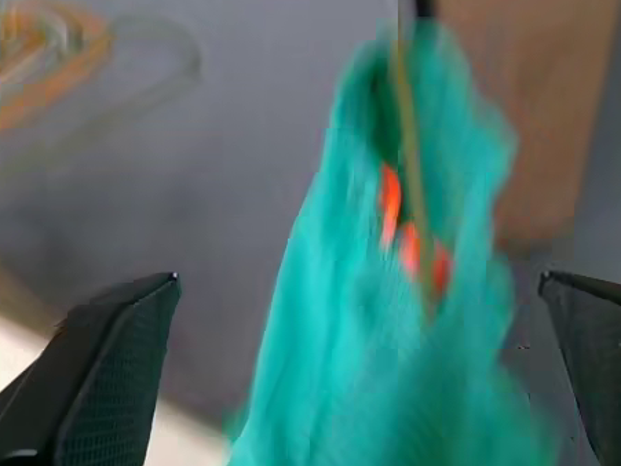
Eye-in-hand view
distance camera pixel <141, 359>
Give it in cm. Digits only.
8.5
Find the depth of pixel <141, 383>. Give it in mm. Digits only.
85
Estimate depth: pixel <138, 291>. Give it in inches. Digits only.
3.5
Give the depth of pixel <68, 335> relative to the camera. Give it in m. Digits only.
0.075
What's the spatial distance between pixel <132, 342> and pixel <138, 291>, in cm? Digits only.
1.1
